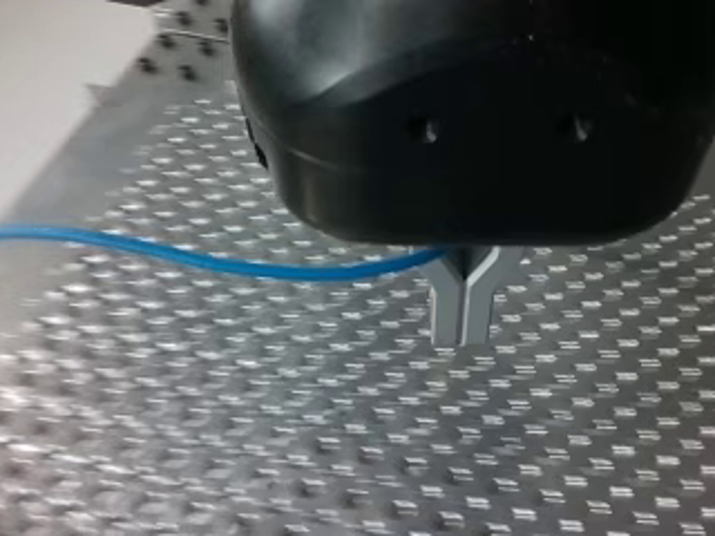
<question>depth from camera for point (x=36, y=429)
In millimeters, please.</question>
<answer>Somewhere near 304 millimeters.</answer>
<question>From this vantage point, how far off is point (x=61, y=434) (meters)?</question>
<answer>Looks like 0.303 meters.</answer>
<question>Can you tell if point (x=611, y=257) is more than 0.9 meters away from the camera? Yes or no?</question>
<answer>no</answer>
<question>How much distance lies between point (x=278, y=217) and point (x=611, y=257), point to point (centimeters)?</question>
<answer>Looks like 18.8 centimeters.</answer>
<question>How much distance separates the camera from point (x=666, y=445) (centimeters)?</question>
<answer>Roughly 29.9 centimeters.</answer>
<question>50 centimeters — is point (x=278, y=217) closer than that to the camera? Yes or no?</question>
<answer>yes</answer>
